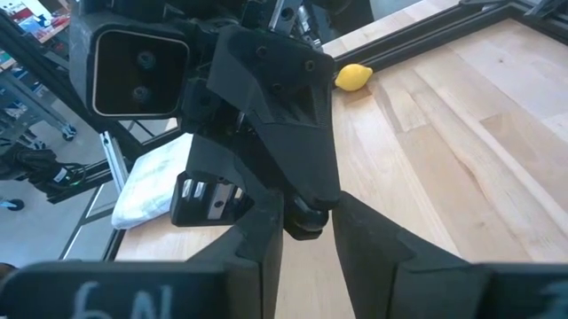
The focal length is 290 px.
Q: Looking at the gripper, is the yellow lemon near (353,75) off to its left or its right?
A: right
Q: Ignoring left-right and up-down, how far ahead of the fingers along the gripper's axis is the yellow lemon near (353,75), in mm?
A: 385 mm
